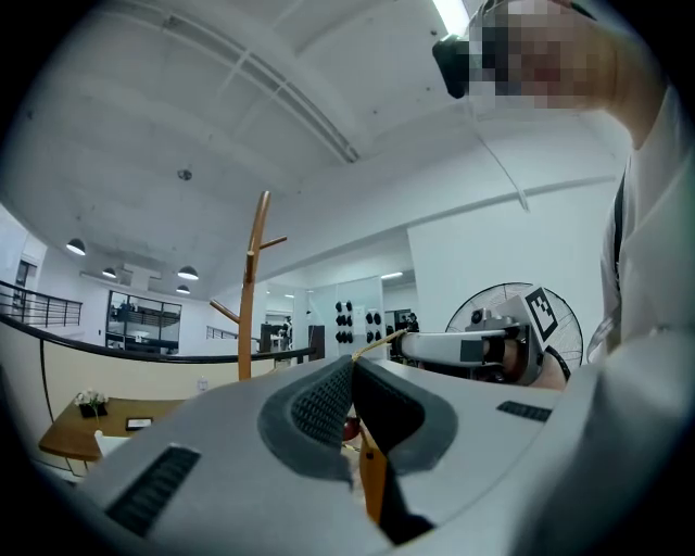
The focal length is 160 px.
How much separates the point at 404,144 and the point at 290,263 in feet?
7.320

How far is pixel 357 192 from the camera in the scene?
74.20 inches

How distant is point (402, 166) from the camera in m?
1.608

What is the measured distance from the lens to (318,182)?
241.1 centimetres

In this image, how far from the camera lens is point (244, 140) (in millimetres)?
1682

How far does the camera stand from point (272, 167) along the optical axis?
7.314ft

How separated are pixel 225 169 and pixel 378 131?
8.130 feet

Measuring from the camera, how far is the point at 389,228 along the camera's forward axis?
1.543 metres

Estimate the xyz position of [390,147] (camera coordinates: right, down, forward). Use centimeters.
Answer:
(52.5, -169.1, 179.0)

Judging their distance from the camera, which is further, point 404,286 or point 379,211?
point 404,286

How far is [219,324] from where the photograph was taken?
4782 millimetres

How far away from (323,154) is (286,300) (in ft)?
14.333

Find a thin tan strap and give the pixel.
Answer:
(377, 343)

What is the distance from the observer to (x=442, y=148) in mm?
1363

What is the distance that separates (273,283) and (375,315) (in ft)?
10.235

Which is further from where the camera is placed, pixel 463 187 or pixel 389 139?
pixel 389 139

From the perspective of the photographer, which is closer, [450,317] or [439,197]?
[450,317]

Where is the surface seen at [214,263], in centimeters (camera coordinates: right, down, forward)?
(-492.5, -46.2, 495.4)
